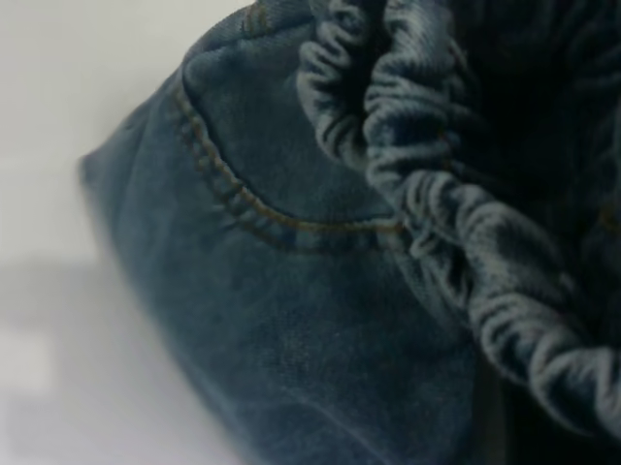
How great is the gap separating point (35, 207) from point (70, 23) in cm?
12.4

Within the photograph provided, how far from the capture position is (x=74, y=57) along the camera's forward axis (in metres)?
0.373

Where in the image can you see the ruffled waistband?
(457, 223)

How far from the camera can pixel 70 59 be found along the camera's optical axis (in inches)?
14.64

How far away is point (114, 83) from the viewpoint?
37.4cm

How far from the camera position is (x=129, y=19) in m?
0.388

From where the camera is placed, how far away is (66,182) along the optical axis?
34.6 cm

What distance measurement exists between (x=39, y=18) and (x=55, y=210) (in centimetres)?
12.8

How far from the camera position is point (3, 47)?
0.361 meters

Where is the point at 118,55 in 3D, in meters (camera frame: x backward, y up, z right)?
(-0.381, 0.117, -0.126)

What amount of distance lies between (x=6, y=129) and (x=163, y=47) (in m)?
0.109

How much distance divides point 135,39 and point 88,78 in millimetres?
41

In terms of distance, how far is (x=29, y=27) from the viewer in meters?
0.370

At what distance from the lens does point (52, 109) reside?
0.361 m

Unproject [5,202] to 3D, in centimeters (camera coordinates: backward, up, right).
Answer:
(-33.8, 2.1, -17.5)
